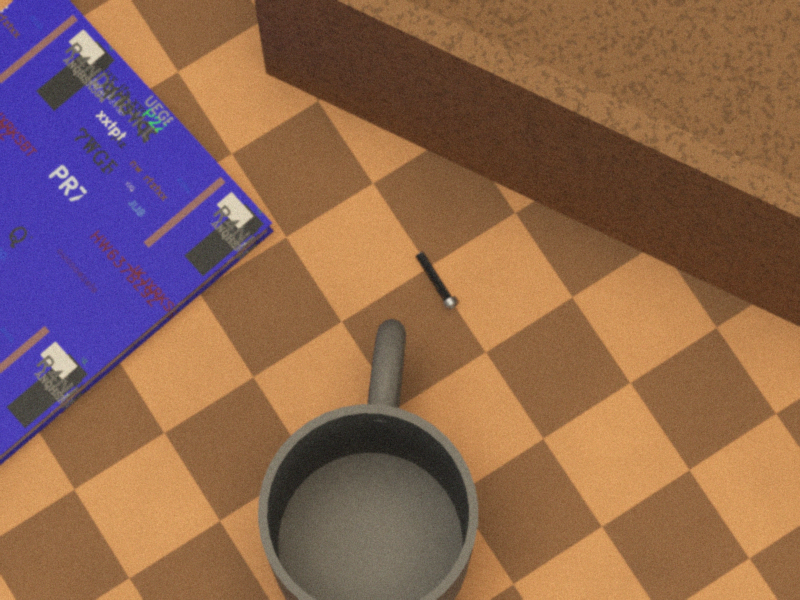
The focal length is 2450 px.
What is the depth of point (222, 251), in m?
0.891
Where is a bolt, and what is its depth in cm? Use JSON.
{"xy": [437, 282], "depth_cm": 89.7}
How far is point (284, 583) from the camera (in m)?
0.793
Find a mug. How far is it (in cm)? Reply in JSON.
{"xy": [369, 499], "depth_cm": 88.0}
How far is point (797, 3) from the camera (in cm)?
92.3
